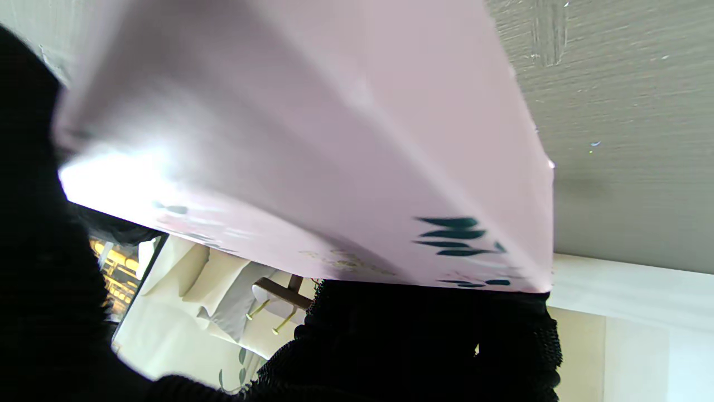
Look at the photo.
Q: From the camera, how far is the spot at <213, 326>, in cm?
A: About 64.6 centimeters from the camera.
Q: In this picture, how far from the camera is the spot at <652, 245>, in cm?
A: Depth: 28.2 centimeters.
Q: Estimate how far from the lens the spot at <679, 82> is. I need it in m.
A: The camera is 0.126 meters from the spot at <679, 82>.
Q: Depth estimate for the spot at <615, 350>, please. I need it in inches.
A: Approximately 12.8 inches.
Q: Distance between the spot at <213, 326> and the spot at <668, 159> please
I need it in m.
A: Approximately 0.721 meters.
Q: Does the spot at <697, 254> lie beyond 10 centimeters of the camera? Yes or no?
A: yes
